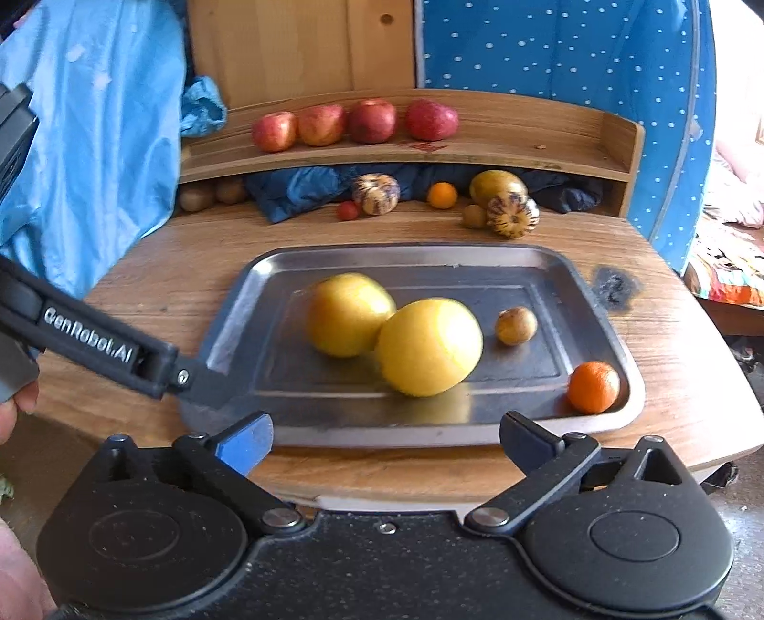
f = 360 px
1. how wide the yellow fruit at (430,343) is? Answer in cm. Digits only.
6.3
2. Which one is less deep in the scene, the metal tray or the yellow fruit at (430,343)?
yellow fruit
